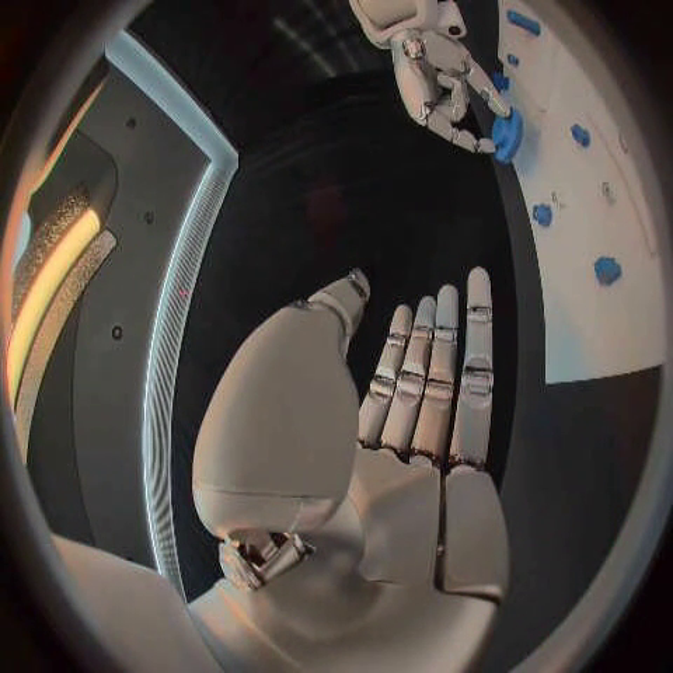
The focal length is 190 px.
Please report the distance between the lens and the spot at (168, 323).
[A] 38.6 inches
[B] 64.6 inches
A
